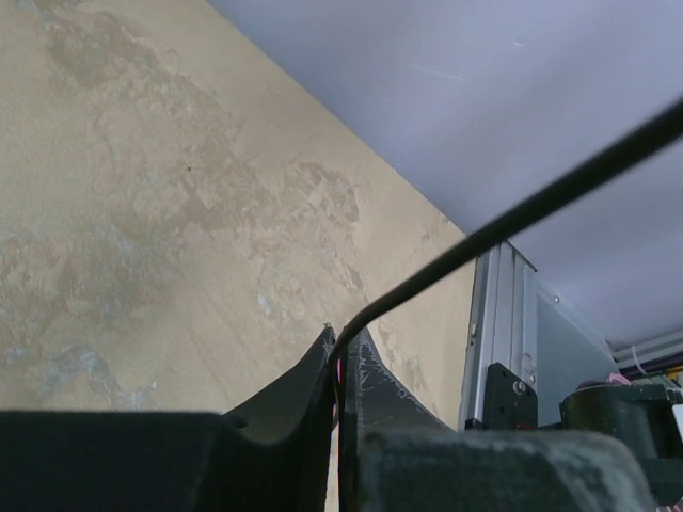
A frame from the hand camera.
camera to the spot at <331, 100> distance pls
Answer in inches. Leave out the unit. 20.7
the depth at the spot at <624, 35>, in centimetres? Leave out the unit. 40.1
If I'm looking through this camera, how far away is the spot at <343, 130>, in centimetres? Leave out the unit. 49.1
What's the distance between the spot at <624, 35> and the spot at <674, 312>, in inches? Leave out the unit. 15.5
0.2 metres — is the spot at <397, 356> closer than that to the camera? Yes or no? No
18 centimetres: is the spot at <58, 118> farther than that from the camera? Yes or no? Yes
